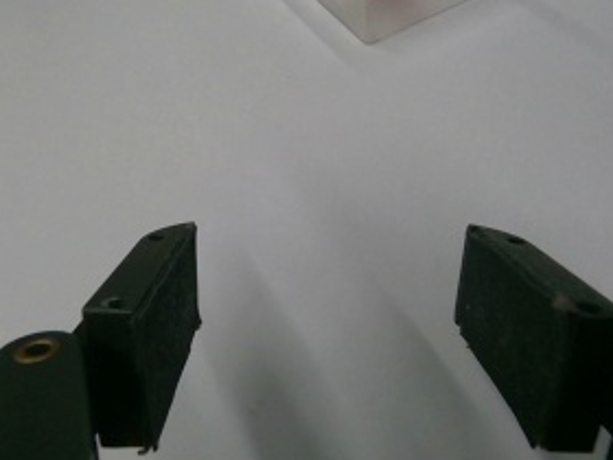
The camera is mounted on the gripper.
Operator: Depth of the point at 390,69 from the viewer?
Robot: The point at 390,69 sits 17.0 centimetres from the camera.
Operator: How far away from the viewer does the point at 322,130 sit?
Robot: In camera coordinates, the point at 322,130 has a depth of 15.7 centimetres.
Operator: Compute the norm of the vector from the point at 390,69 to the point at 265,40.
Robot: Taking depth into account, the point at 390,69 and the point at 265,40 are 5.2 centimetres apart.
